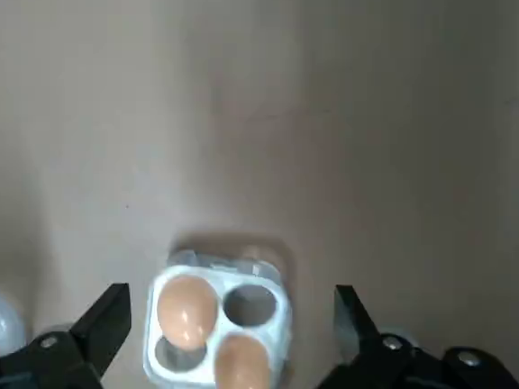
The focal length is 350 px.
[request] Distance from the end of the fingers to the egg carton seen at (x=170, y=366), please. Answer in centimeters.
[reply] It measures 15.6 centimeters.
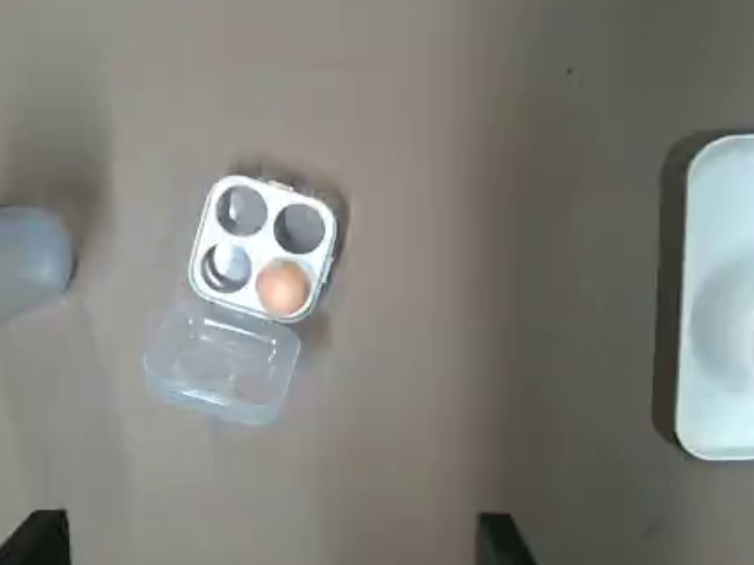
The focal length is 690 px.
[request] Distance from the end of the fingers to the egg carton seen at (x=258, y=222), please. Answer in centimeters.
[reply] It measures 41.2 centimeters.
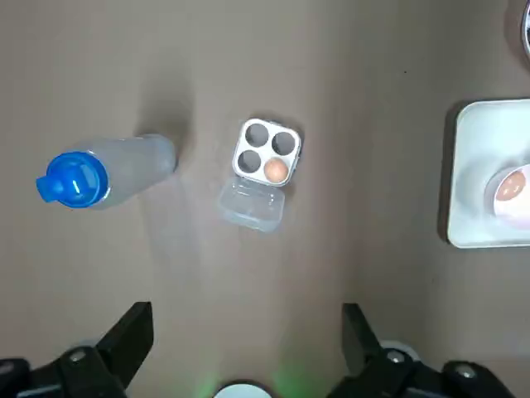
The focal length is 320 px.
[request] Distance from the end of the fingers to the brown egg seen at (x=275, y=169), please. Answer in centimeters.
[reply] It measures 39.8 centimeters.
